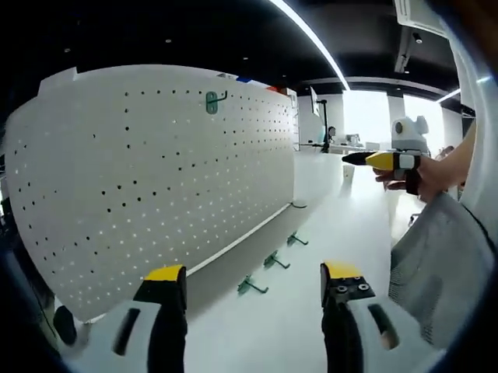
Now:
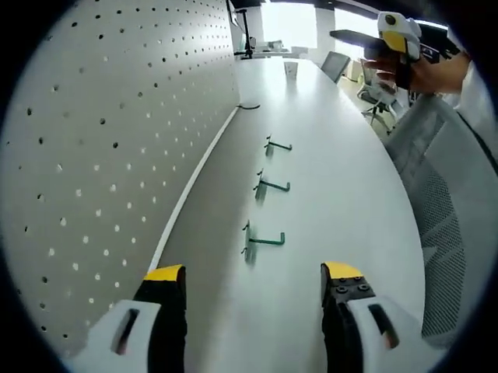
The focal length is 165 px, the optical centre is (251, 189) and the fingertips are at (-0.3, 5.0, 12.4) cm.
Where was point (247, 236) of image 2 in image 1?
[245, 280]
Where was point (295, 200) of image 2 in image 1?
[288, 274]
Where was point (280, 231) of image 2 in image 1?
[266, 286]
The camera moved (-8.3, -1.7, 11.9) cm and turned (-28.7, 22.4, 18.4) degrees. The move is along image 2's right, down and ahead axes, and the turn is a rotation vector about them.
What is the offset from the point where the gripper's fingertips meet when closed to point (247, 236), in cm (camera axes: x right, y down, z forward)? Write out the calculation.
Match in image 1: (245, 280)
Lens distortion: too large to triangulate
Estimated depth ≈ 16.4 cm
Right of the camera = (x - centre x) * depth / focal length = (247 - 251) * 16.4 / 165 = -0.4 cm
Down from the camera = (y - centre y) * depth / focal length = (236 - 189) * 16.4 / 165 = 4.7 cm
Offset = (right, down, depth) - fingertips = (-0.4, 4.7, 16.4) - (-0.3, 5.0, 12.4) = (-0.1, -0.3, 4.0) cm
Between the fingers? no
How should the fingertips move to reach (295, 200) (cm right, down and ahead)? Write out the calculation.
Match in image 1: (288, 274)
Lens distortion: too large to triangulate
Estimated depth ≈ 20.3 cm
Right of the camera = (x - centre x) * depth / focal length = (295 - 251) * 20.3 / 165 = 5.4 cm
Down from the camera = (y - centre y) * depth / focal length = (200 - 189) * 20.3 / 165 = 1.4 cm
Offset = (right, down, depth) - fingertips = (5.4, 1.4, 20.3) - (-0.3, 5.0, 12.4) = (5.7, -3.6, 7.9) cm
Between the fingers? no
